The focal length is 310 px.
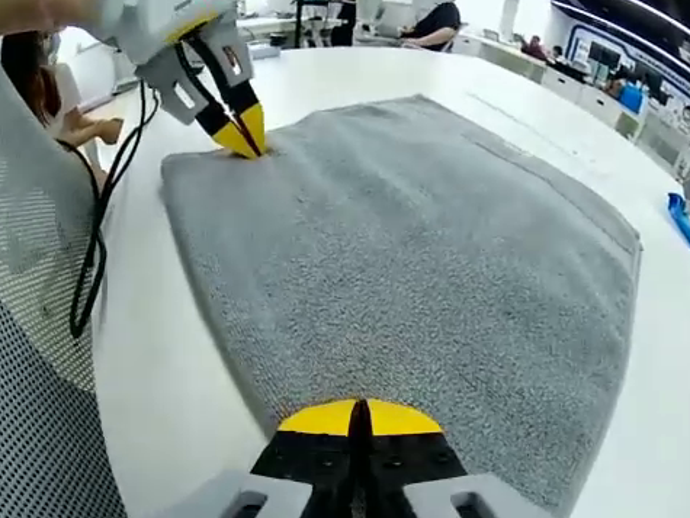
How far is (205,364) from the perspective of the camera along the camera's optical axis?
127 mm

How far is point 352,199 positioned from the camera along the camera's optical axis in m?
0.214

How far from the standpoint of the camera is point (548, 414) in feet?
0.372

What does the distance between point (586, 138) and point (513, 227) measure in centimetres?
47.0

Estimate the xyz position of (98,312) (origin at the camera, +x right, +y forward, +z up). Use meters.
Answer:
(-0.149, 0.138, -0.032)

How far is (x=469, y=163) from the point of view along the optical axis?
0.269 m

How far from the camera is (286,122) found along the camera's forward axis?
30.4 centimetres

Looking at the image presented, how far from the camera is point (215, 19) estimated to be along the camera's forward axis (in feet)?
0.505

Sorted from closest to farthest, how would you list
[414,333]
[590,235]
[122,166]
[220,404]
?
[220,404] < [414,333] < [590,235] < [122,166]

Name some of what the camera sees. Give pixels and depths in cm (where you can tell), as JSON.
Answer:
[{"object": "round white table", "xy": [173, 362], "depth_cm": 12.6}, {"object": "grey towel", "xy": [420, 259], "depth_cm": 17.9}, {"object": "black cable", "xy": [99, 229]}]

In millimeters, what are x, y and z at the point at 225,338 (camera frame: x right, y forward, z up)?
(-58, 137, -38)

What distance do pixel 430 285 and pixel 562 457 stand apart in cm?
12.2

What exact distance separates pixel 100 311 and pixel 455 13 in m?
2.449

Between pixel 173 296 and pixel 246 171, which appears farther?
pixel 246 171

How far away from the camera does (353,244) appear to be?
0.184 m

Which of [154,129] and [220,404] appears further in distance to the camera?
[154,129]

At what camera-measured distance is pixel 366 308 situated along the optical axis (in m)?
0.153

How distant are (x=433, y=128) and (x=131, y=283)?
1.083 ft
